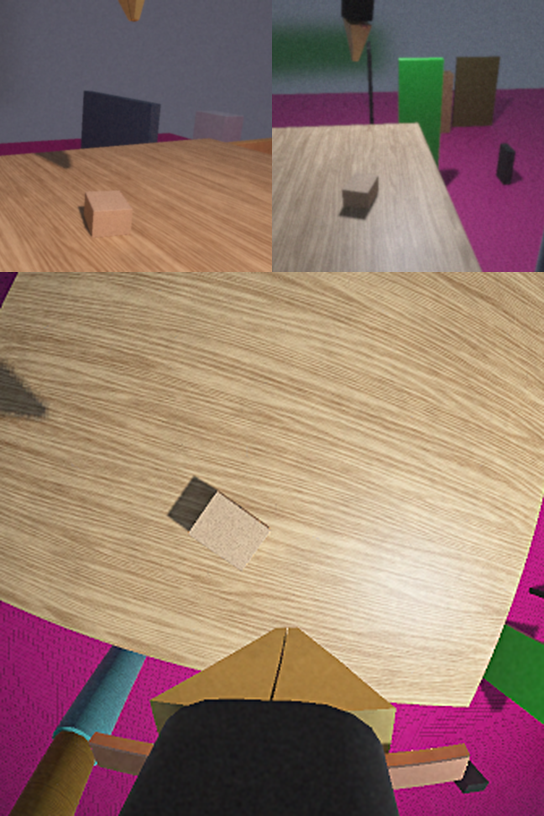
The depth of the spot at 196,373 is 44 centimetres.
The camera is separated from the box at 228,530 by 44 centimetres.
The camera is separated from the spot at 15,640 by 143 centimetres.
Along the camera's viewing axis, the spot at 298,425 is 46 centimetres out.
